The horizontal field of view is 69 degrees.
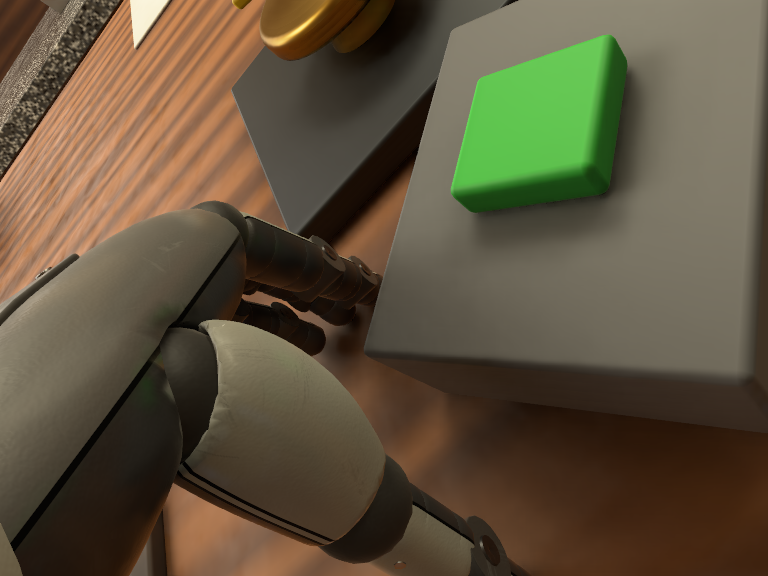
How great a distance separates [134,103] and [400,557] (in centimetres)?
53.7

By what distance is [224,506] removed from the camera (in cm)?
8.0

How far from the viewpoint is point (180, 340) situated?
0.08 metres

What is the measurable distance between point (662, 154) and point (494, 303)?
0.04m

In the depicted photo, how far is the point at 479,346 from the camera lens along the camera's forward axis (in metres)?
0.11

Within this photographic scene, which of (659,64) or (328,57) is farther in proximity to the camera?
(328,57)

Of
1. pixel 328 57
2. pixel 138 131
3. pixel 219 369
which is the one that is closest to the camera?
pixel 219 369

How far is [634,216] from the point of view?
0.329 ft

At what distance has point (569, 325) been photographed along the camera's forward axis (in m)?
0.10

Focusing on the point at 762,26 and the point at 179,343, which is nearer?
the point at 179,343

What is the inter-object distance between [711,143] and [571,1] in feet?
0.19

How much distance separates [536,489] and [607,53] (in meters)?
0.09

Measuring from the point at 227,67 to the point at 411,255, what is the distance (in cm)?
31.5

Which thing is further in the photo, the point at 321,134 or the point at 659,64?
the point at 321,134

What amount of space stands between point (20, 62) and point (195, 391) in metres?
1.97

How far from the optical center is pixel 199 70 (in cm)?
43.1

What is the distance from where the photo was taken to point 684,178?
0.318 ft

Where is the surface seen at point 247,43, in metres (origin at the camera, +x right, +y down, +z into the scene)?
(-0.093, -0.167, 0.382)

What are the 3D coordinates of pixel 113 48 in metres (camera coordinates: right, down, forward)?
(-0.344, -0.305, 0.713)

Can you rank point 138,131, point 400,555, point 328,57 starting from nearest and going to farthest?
point 400,555 < point 328,57 < point 138,131

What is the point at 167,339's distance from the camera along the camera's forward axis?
76 millimetres

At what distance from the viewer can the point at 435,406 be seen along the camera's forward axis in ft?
0.51

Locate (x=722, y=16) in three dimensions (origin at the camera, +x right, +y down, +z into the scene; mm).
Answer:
(63, -51, 105)
